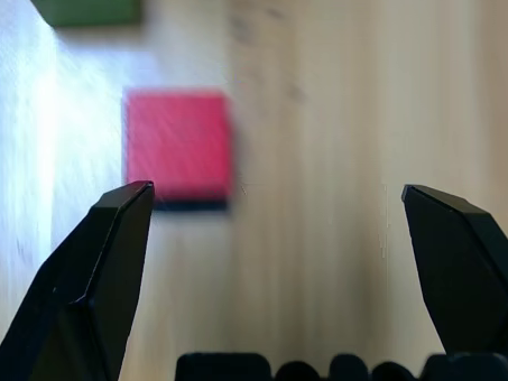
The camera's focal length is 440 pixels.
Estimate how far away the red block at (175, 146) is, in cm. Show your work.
True size ≈ 3.9 cm
Edges: (127, 146), (230, 146)
Size in pixels = 230 - 127 = 103 px
Depth = focal length · true size / size in pixels = 440 · 3.9 / 103 = 16.7 cm
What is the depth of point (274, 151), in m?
0.210
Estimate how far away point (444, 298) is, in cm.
10.4
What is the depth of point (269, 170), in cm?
20.9
